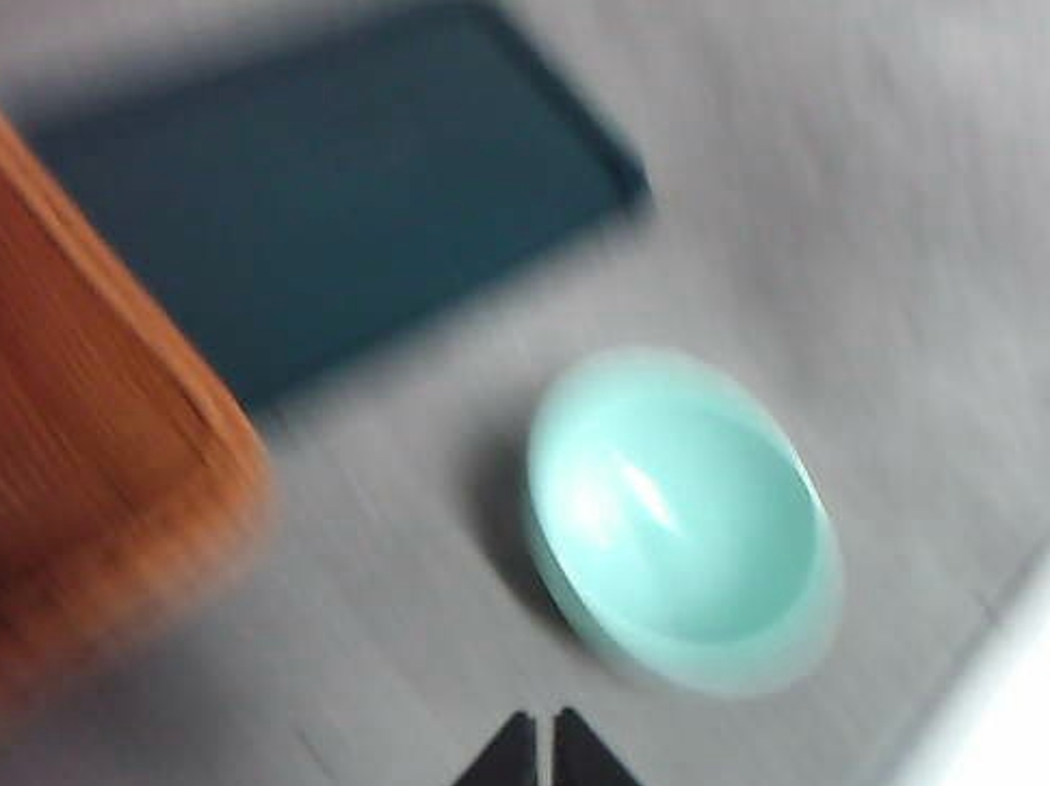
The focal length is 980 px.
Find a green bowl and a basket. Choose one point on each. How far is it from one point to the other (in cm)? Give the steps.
Green bowl: at (687, 522), depth ≈ 42.9 cm
Basket: at (33, 462), depth ≈ 34.3 cm
Offset across the image ≈ 24.1 cm
Depth offset = 42.9 - 34.3 = 8.6 cm
Total distance = sqrt(offset across the image^2 + depth offset^2) = sqrt(24.1^2 + 8.6^2) = 25.6 cm
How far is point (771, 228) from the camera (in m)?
0.544
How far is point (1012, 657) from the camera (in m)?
0.461
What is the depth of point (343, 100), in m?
0.472
